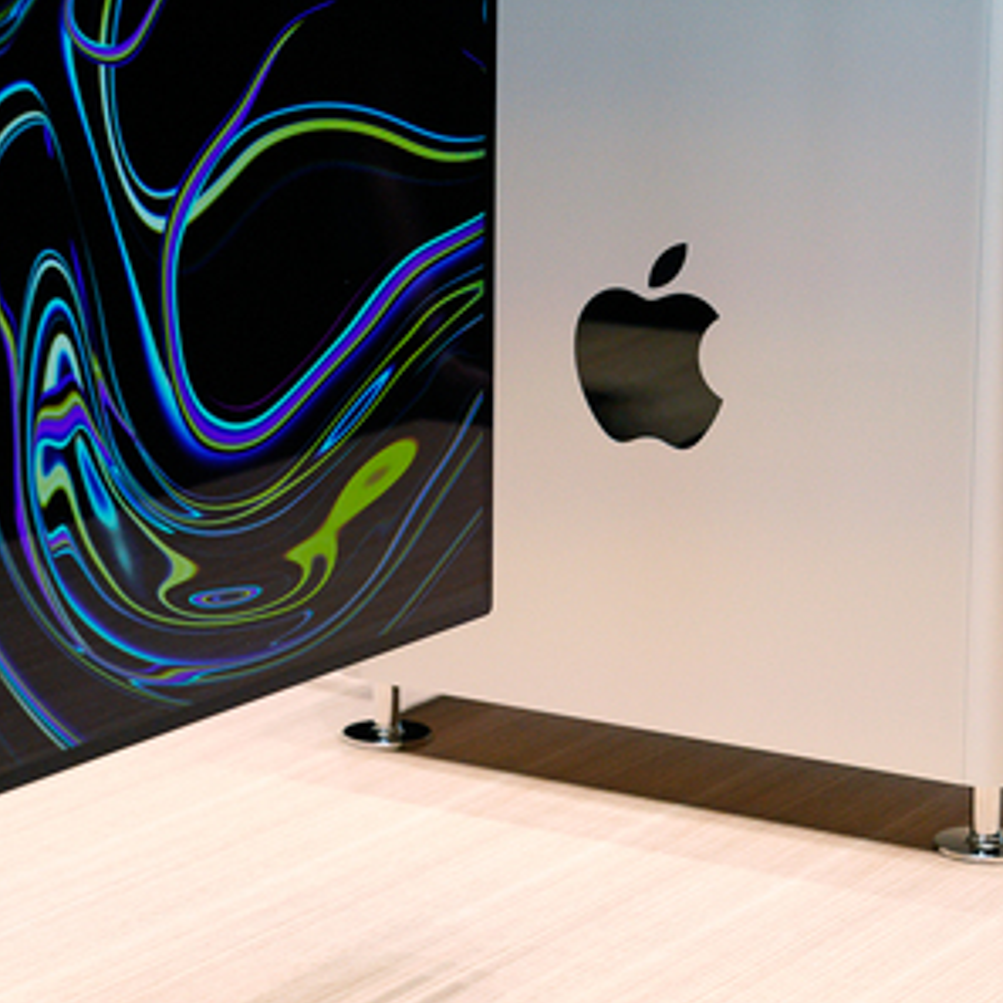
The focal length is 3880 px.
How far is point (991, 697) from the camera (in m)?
2.060
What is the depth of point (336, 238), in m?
1.691
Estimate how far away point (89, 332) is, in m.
1.587
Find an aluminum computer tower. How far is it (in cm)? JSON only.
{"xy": [832, 352], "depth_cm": 208.1}
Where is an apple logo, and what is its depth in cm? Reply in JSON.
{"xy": [646, 359], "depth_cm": 214.5}
